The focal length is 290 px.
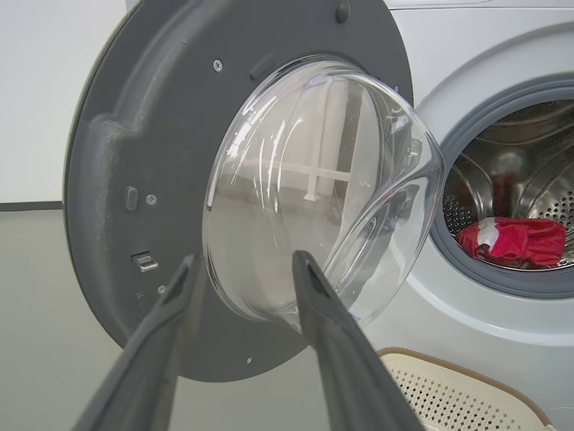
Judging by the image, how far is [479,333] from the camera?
1.715 ft

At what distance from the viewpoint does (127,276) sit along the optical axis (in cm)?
18.7

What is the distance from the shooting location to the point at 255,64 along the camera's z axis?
20.4 centimetres

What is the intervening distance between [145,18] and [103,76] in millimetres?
42

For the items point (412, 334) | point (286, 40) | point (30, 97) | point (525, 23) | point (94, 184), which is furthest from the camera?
point (30, 97)

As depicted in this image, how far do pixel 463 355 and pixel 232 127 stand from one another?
586mm

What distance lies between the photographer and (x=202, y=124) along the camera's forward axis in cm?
19.0

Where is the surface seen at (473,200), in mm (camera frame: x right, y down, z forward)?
(453, -37, 742)

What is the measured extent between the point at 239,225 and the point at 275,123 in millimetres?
84

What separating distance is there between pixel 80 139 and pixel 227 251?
5.12 inches

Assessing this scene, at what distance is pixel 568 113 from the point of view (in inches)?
22.92

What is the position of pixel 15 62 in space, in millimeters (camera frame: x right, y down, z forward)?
(-1133, -642, 1040)

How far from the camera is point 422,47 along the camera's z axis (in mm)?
417

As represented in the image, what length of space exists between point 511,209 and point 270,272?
74.6cm

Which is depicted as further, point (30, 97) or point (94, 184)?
point (30, 97)

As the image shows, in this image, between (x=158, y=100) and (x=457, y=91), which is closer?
(x=158, y=100)

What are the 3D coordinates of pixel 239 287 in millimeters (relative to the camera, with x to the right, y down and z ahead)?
(-41, 63, 250)

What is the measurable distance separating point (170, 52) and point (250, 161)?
89mm

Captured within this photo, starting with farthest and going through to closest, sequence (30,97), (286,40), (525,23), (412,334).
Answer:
(30,97) → (412,334) → (525,23) → (286,40)

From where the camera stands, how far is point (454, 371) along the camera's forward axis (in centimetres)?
54.2

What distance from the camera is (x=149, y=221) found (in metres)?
0.19

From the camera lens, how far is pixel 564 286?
1.511 feet

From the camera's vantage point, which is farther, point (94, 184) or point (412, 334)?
point (412, 334)
